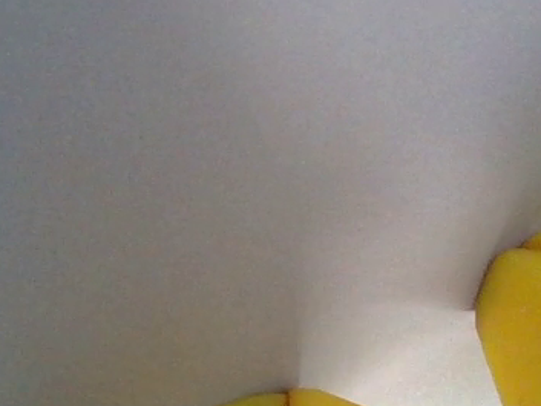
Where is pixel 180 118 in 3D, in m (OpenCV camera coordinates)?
(-0.009, -0.008, 0.060)

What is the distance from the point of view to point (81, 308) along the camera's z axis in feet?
0.21

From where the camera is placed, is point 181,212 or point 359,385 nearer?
point 181,212

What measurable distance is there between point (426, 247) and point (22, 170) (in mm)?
58

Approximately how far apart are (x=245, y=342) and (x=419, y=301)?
3.1cm

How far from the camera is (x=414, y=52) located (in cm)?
7.0

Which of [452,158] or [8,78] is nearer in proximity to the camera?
[8,78]

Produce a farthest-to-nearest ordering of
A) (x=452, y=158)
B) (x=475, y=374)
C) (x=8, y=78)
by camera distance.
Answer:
(x=475, y=374) → (x=452, y=158) → (x=8, y=78)

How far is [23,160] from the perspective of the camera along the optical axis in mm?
55

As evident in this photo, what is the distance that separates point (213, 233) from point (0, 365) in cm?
2.6

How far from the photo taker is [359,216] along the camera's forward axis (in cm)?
7.9

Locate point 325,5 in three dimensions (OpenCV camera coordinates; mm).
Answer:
(6, -20, 62)

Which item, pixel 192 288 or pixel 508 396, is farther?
pixel 508 396

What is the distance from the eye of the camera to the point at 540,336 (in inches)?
3.32

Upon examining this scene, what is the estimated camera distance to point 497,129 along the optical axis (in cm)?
8.4

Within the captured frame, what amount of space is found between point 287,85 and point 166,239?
2.1 centimetres

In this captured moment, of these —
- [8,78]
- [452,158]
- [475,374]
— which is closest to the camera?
[8,78]

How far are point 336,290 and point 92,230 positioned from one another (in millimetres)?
37

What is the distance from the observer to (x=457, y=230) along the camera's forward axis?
0.09 metres

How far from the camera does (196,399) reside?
80 millimetres

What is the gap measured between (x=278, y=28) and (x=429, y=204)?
1.47 inches

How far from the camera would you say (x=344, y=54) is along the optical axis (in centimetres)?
6.6

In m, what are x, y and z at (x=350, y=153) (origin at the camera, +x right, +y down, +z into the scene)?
(0.010, -0.006, 0.073)
